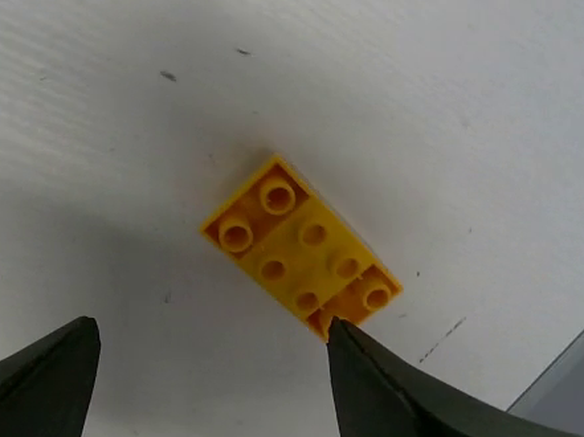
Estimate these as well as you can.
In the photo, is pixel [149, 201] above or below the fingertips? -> Pixel [149, 201] appears above the fingertips in the photo.
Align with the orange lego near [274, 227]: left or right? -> Right, no doubt.
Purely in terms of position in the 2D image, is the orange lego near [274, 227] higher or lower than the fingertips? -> The orange lego near [274, 227] is higher in the 2D image.
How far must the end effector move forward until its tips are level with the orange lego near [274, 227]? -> Approximately 2.4 cm.
